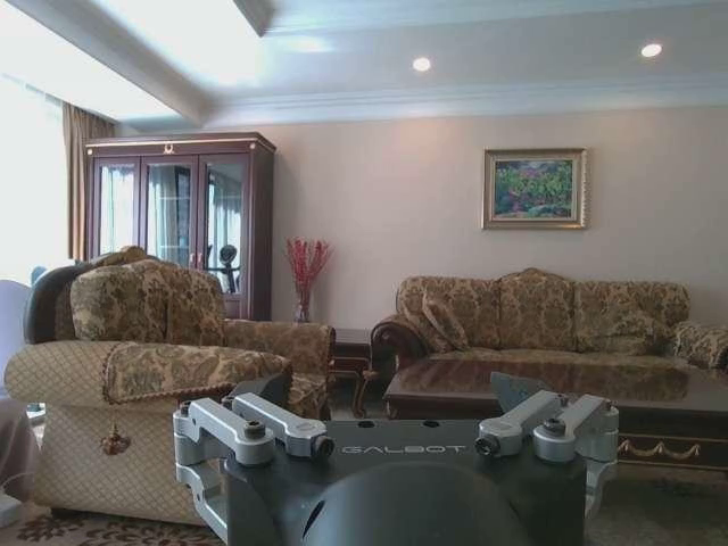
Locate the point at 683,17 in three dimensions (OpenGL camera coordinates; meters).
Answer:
(1.907, 1.590, -2.700)

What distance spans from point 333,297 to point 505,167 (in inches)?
70.30

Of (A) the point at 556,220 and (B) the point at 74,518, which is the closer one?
(B) the point at 74,518

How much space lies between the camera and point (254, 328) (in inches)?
96.21

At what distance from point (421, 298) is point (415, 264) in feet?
1.846

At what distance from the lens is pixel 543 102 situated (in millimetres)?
3621

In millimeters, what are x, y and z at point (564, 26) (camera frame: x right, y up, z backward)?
(1238, 1594, -2796)

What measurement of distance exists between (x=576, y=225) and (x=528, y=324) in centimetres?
93.3

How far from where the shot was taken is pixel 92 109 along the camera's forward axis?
377.9 cm

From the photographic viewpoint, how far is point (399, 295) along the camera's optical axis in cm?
349.7

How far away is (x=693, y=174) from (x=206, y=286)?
3637 millimetres

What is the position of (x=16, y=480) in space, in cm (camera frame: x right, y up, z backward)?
(-137.8, -78.6, -174.7)

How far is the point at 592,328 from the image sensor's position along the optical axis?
316.8cm

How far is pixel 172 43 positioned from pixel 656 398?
3.462 metres

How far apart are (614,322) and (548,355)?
53.6cm

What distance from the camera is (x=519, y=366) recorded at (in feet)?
7.460

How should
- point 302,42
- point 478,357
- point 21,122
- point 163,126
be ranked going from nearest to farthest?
point 478,357 < point 302,42 < point 21,122 < point 163,126

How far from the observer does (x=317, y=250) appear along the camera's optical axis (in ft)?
12.560

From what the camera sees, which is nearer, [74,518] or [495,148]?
[74,518]

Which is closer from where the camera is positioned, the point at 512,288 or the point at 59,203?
the point at 512,288

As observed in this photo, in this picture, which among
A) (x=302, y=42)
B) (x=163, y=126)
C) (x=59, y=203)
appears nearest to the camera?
(x=302, y=42)

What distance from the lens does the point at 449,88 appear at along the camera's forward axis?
3.696 metres

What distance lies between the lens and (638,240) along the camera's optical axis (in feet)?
11.478
